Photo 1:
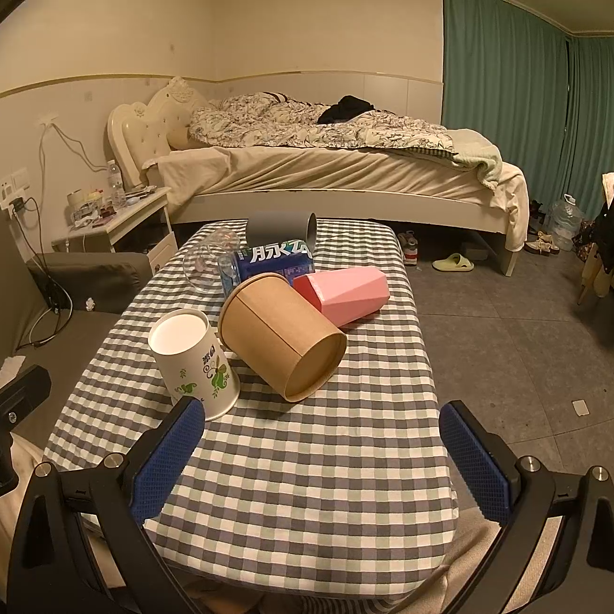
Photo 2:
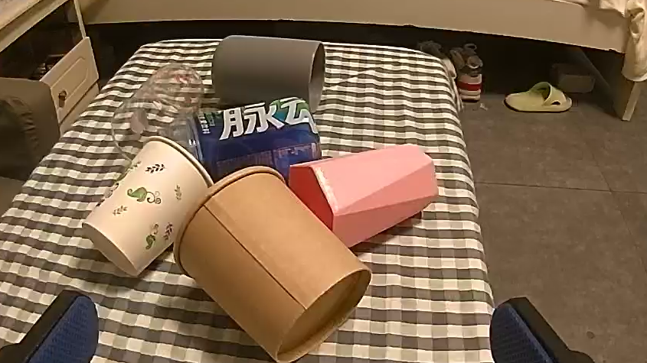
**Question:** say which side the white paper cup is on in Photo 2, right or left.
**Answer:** left

